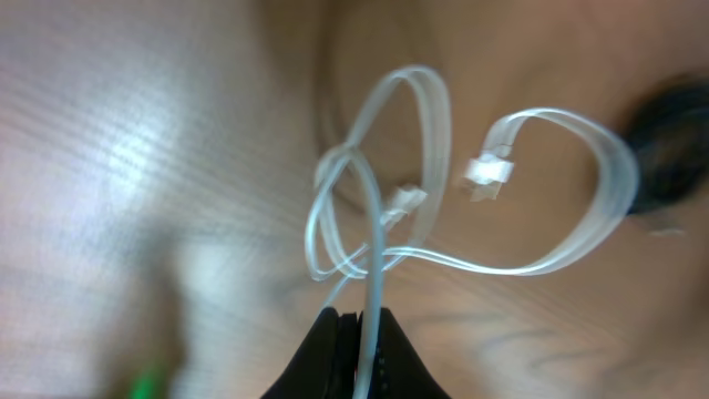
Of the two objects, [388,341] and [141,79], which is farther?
[141,79]

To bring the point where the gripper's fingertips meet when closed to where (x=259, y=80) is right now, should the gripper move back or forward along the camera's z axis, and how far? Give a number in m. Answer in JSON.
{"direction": "forward", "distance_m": 0.074}

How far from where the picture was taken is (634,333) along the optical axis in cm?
41.3

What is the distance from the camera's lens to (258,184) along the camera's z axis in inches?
7.63

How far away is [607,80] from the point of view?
22.7 cm

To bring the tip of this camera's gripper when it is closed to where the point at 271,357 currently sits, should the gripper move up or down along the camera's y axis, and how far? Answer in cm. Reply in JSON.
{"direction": "down", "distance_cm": 8.1}

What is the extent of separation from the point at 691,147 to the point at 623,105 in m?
0.088

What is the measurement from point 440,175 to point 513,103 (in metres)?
0.061

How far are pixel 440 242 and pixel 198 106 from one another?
17.4 centimetres

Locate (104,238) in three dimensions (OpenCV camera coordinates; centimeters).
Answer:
(-13.0, 2.0, 18.4)

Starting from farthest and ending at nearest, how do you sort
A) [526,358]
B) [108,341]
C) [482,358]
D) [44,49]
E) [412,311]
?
[526,358]
[482,358]
[412,311]
[108,341]
[44,49]

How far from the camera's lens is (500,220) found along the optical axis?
0.260m

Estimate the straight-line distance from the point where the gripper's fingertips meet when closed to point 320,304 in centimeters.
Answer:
16.0

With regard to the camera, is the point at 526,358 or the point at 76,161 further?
the point at 526,358

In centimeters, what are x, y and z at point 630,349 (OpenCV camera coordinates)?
(33.2, 18.2, 43.2)

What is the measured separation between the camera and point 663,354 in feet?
1.534

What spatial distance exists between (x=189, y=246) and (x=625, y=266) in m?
0.377

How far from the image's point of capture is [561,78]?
0.216 m

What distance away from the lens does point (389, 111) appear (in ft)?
0.639

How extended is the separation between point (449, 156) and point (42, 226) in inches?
8.57

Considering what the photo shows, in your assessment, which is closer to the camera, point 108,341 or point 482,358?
point 108,341

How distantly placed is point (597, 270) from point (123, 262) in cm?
37.5

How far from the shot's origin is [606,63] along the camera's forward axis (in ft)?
0.724

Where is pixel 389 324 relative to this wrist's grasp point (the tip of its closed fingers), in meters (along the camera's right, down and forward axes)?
(0.008, -0.006, -0.014)

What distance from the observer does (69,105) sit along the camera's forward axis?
15.2 cm

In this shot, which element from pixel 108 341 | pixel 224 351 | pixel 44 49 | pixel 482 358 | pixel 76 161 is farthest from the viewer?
pixel 482 358

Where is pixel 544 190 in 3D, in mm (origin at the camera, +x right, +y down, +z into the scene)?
(135, -7, 259)
